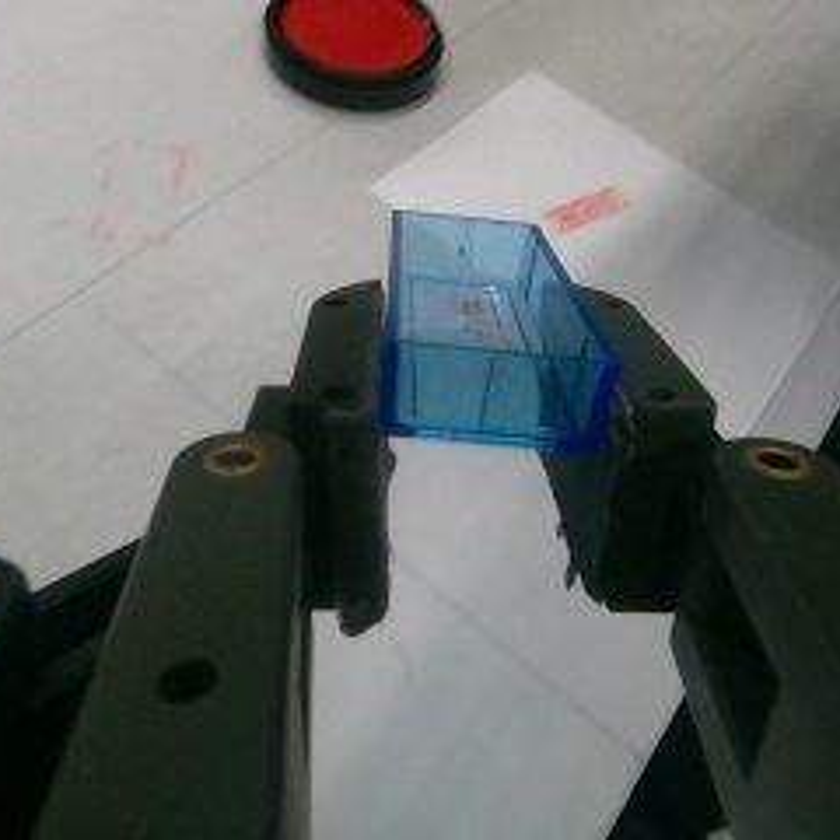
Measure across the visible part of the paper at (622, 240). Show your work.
True size ≈ 14.7 cm
Opposite edges: (456, 126), (794, 358)
Apparent size = √((794 − 456)² + (358 − 126)²) = 410 px
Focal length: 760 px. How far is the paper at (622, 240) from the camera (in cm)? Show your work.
Depth = focal length × true size / apparent size = 760 × 14.7 / 410 = 27.2 cm
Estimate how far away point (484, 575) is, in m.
0.198
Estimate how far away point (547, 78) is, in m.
0.311
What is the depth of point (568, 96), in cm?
30.8
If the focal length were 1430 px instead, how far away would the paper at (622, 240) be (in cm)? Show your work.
Depth = focal length × true size / apparent size = 1430 × 14.7 / 410 = 51.3 cm
